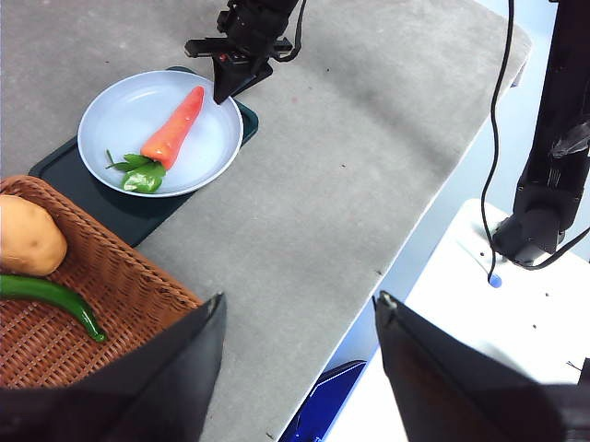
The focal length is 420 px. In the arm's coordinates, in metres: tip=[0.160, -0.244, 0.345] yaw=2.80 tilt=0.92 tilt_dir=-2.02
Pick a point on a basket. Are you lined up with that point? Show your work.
Basket: pixel (121, 277)
Going straight down, the gripper lands at: (259, 424)
Error right in the image ≈ -0.147 m
Error up in the image ≈ 0.129 m
Image right, in the arm's axes = (cos(yaw), sin(yaw)) = (cos(2.80), sin(2.80)) = (-0.942, 0.335)
Image up, in the arm's axes = (-sin(yaw), cos(yaw)) = (-0.335, -0.942)
Move = error right · image right + error up · image up = -0.147 · (-0.942, 0.335) + 0.129 · (-0.335, -0.942) = (0.095, -0.171) m
New position = tip + move = (0.160, -0.244) + (0.095, -0.171) = (0.255, -0.415) m
Distance to move = √(0.095² + (-0.171)²) = 0.196 m
Lined up (within 0.02 m)? 0.196 ≥ 0.02, so no
